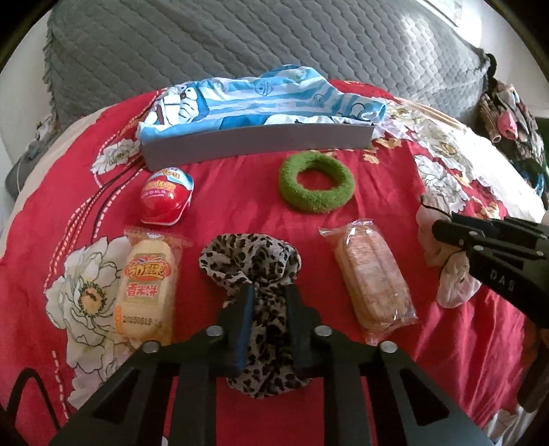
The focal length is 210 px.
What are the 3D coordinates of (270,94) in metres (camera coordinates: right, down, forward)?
(-0.001, -0.279, 0.353)

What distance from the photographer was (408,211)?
0.184 meters

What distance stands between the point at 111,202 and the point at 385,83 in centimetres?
89.2

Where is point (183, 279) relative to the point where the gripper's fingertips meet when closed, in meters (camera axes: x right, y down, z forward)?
(-0.065, -0.002, 0.015)

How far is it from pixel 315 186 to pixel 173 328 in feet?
0.573

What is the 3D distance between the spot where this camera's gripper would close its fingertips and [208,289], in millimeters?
46

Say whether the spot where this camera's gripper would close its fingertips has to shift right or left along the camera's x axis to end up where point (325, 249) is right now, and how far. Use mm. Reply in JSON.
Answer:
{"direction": "right", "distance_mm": 42}

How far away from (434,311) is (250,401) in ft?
0.480

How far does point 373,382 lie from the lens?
0.189ft

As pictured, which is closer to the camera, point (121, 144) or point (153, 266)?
point (153, 266)

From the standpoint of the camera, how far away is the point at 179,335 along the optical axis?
0.393 ft

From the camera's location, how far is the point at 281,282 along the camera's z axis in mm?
118

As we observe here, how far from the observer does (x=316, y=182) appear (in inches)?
8.16

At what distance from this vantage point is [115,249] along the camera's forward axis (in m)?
0.155

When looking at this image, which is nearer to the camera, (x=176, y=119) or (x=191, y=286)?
(x=191, y=286)

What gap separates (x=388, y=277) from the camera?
12.5 cm

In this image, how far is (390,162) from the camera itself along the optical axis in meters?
0.232

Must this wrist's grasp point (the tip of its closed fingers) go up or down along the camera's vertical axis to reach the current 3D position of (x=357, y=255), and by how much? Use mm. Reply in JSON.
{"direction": "up", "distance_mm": 21}

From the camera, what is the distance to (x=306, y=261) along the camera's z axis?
15.5cm

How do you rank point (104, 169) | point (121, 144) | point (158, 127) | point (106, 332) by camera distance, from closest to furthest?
point (106, 332) → point (158, 127) → point (104, 169) → point (121, 144)

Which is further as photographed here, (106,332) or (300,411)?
(106,332)

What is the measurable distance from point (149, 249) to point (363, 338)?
6.35 inches

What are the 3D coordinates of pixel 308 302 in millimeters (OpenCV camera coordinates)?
(25, 45, 136)

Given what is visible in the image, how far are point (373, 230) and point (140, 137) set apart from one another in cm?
24.8

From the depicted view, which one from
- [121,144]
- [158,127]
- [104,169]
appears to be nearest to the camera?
[158,127]

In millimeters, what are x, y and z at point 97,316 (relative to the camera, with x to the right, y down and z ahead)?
(-143, 67, 121)

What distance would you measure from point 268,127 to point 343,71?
583 millimetres
